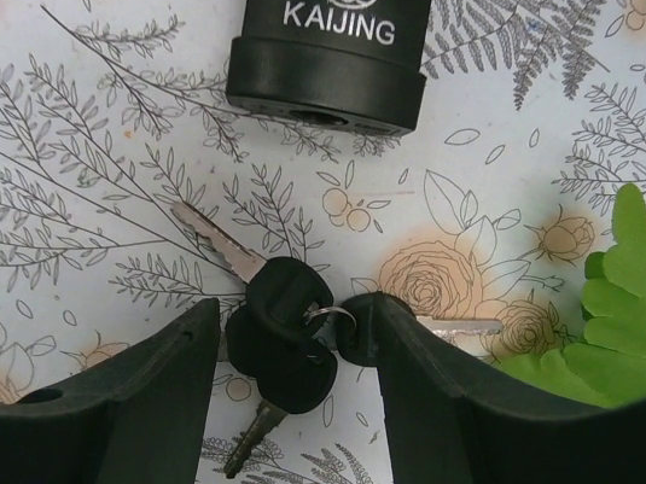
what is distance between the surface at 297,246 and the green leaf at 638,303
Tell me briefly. From the surface at 297,246 to the green leaf at 638,303 it is 10.8 cm.
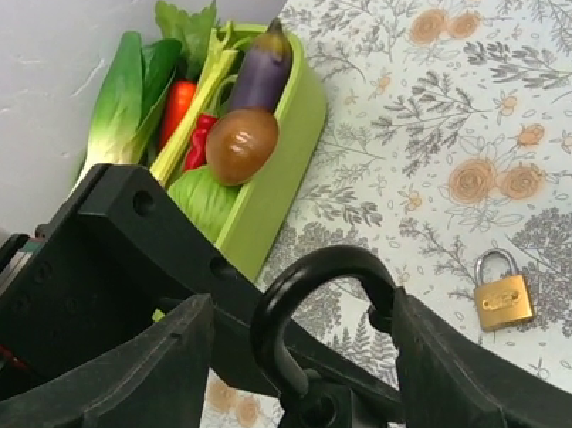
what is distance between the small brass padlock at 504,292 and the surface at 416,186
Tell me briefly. From the small brass padlock at 504,292 to the surface at 416,186 it is 13.2 cm.
